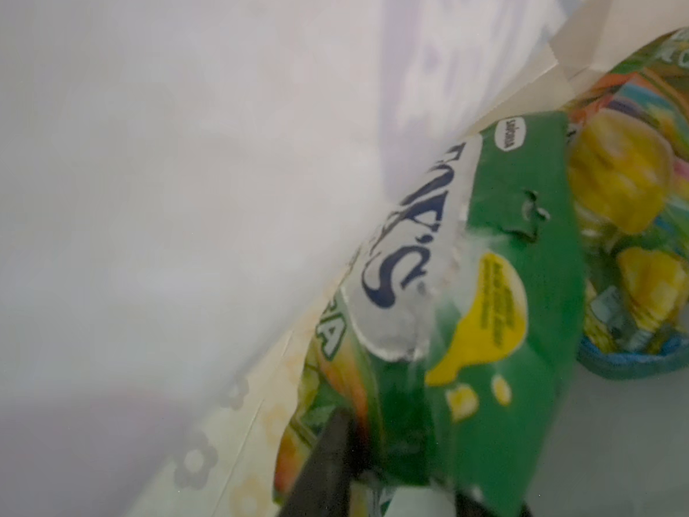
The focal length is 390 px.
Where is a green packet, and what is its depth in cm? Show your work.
Location: (442, 346)
Endpoints: (337, 289), (569, 375)
Span in pixels = √((569 - 337)² + (375 - 289)²) = 247 px
Physical span ≈ 5.5 cm
Distance = focal length · physical span / span in pixels = 390 · 5.5 / 247 = 8.7 cm
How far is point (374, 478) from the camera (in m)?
0.084
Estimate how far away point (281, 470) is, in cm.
9.6
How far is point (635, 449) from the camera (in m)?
0.124
